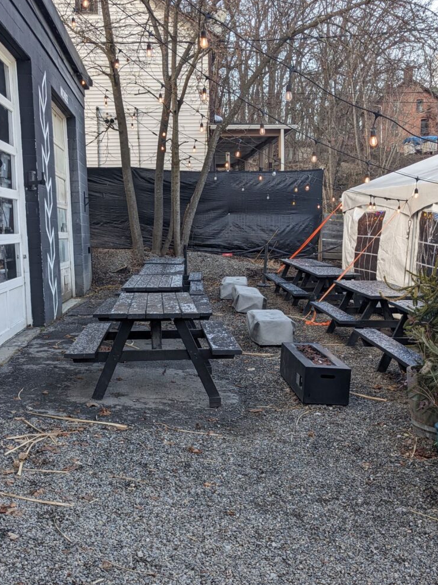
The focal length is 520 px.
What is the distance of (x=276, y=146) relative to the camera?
21523mm

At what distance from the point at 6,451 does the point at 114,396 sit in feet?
3.91

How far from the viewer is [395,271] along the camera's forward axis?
28.1 feet

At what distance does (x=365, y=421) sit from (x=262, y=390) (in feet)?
3.27

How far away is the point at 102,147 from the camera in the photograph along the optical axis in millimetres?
18071

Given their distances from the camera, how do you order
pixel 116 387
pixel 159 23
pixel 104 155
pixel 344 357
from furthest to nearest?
1. pixel 104 155
2. pixel 159 23
3. pixel 344 357
4. pixel 116 387

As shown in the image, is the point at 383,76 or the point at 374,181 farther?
the point at 383,76

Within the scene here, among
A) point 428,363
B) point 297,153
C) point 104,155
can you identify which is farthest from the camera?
point 297,153

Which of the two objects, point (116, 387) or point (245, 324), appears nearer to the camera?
point (116, 387)

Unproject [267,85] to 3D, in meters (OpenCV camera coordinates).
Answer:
(2.08, -8.81, 22.10)

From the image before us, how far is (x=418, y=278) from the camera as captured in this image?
4073mm

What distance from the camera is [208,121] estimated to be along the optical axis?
1542 cm

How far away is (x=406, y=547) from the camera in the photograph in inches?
89.3

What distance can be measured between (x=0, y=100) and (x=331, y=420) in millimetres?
4560

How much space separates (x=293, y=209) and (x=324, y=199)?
21.3ft

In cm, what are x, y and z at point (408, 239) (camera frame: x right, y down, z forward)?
(301, -84, 818)

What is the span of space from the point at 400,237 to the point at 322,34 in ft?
26.1

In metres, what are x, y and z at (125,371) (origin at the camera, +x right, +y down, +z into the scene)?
(-0.89, 0.74, 4.88)

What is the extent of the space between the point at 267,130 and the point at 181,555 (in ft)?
51.1

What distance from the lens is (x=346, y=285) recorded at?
24.5 ft

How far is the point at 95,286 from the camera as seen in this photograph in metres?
10.8

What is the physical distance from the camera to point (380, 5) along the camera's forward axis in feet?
32.8

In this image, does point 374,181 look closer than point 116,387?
No
